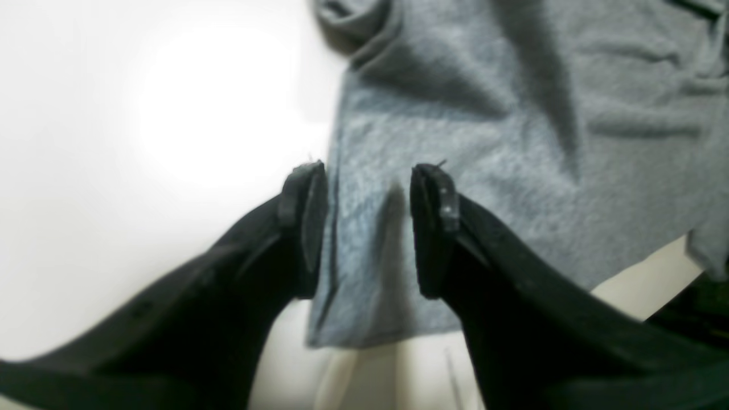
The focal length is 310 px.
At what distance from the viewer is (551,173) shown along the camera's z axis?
0.549 feet

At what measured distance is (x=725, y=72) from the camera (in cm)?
24.0

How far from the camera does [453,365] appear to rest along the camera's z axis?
0.153 metres

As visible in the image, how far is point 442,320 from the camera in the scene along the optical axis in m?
0.146

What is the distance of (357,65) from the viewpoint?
0.402 feet

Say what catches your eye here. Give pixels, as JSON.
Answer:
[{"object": "t-shirt", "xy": [484, 143]}]

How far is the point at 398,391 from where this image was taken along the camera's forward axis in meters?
0.143

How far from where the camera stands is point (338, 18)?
4.60 inches

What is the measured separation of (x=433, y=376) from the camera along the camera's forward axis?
0.490 ft
